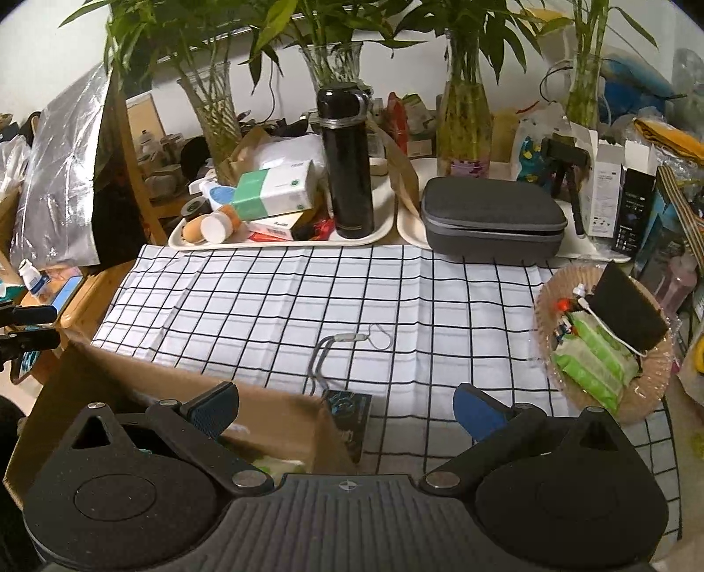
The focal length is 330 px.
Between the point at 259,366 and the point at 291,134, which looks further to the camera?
the point at 291,134

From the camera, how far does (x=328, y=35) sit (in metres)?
0.380

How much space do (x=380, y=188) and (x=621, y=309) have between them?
474 millimetres

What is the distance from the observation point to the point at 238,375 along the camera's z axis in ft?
1.254

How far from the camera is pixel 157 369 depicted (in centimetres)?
19.7

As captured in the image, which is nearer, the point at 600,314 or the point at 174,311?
the point at 600,314

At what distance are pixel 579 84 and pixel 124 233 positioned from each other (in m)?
1.040

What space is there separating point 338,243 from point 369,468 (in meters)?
0.331

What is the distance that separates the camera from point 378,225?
1.721ft

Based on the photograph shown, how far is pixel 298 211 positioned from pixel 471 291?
30.0 centimetres

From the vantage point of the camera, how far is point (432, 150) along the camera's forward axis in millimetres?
796

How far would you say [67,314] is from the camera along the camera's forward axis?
1.781 feet

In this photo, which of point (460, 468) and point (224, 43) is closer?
point (460, 468)

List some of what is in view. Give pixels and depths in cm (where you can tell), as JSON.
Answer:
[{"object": "black pouch", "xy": [629, 312], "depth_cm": 30.1}, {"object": "wicker plate", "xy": [647, 396]}, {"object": "grey lanyard", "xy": [325, 352], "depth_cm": 38.8}, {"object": "grey zip case", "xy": [492, 219], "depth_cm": 38.6}, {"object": "dark card", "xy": [352, 417], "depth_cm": 30.4}]

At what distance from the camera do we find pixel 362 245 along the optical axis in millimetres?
505

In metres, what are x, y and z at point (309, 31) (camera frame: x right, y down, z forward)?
(-0.058, -0.420, 0.371)

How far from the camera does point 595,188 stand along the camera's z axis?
0.380 metres

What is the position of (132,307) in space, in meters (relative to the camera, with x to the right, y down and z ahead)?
(-0.377, 0.002, 0.488)
